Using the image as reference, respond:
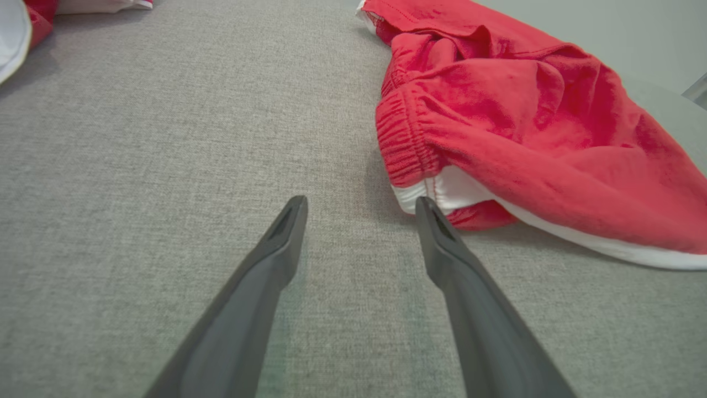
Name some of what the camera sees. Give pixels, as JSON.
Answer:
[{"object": "garment", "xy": [525, 127]}]

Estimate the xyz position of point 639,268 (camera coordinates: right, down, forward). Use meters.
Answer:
(0.167, 0.046, 0.149)

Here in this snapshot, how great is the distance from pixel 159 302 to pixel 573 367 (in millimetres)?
174

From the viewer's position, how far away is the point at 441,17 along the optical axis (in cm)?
20.9

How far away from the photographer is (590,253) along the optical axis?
147 millimetres

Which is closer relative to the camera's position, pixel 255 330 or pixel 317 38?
pixel 255 330

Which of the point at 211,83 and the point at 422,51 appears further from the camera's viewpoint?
the point at 422,51

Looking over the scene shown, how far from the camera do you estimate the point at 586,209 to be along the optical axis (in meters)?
0.12

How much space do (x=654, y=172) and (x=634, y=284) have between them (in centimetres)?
10.4

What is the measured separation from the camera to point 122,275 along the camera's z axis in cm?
9.9

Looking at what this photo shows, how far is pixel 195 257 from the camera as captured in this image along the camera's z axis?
107mm

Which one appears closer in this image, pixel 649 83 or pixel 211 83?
pixel 211 83

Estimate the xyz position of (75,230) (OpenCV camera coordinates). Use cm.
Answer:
(-11.2, 1.6, 10.3)

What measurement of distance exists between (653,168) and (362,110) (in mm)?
219

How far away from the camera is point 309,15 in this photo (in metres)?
0.26

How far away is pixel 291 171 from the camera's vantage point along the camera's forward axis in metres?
0.14

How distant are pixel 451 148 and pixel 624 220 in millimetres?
102

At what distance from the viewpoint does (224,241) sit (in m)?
0.11
